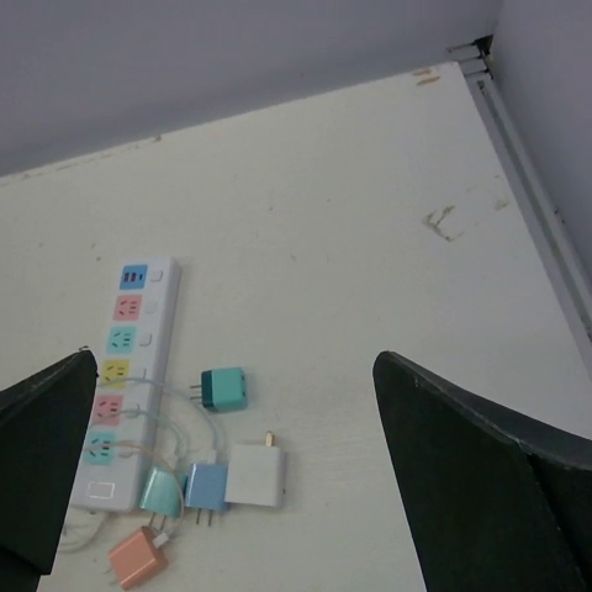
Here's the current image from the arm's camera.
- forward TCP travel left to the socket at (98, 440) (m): 0.14
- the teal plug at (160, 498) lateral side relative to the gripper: left
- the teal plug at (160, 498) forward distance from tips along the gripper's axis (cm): 8
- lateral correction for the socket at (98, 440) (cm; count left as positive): 15
